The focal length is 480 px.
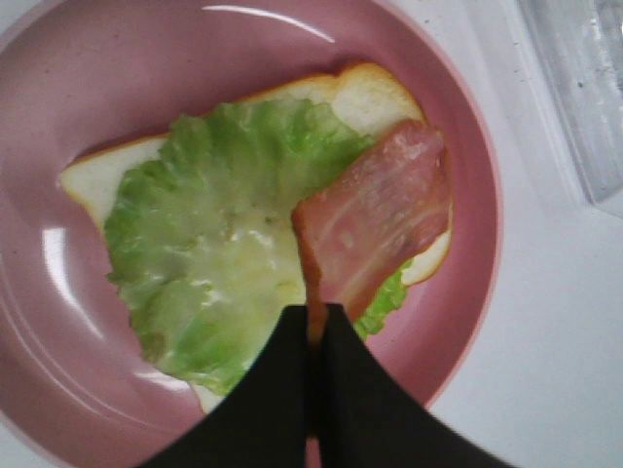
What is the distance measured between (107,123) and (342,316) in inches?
4.81

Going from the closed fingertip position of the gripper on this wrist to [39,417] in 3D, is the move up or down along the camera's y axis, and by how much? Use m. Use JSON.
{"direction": "down", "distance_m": 0.042}

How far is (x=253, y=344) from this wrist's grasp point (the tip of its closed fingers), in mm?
69

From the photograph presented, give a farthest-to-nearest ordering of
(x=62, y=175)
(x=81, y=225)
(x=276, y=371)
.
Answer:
(x=81, y=225), (x=62, y=175), (x=276, y=371)

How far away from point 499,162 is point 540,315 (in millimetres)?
91

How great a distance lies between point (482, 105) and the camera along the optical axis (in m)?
0.228

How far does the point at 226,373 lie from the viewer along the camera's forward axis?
7.24 inches

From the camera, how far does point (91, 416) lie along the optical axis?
0.624ft

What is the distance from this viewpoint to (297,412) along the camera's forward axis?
7.3 centimetres

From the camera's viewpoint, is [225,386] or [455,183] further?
[455,183]

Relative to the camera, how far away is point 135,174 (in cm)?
16.6

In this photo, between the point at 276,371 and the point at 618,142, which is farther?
the point at 618,142

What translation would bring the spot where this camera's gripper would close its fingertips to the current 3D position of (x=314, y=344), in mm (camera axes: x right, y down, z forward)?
(1, -4, -19)

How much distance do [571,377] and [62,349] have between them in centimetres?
26.7

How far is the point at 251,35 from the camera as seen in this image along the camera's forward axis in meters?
0.185

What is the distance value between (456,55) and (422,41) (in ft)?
0.155

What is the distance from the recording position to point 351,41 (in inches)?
7.49

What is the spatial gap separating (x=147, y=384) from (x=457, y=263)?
0.144m

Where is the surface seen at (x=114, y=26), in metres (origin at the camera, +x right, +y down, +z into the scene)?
(-0.067, -0.064, 0.167)

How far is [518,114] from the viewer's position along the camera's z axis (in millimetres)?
234

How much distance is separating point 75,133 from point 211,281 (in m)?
0.073

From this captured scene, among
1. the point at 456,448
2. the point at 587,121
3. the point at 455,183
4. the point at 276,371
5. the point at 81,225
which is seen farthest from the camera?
the point at 587,121

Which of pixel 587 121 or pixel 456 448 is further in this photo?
pixel 587 121

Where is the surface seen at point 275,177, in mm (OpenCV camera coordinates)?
(-12, -13, 175)

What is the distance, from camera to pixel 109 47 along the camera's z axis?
0.561ft

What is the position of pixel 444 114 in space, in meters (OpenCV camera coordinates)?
(0.055, -0.040, 0.196)

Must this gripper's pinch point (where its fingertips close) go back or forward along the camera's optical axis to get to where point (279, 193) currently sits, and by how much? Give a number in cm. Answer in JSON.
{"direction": "forward", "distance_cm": 5.6}
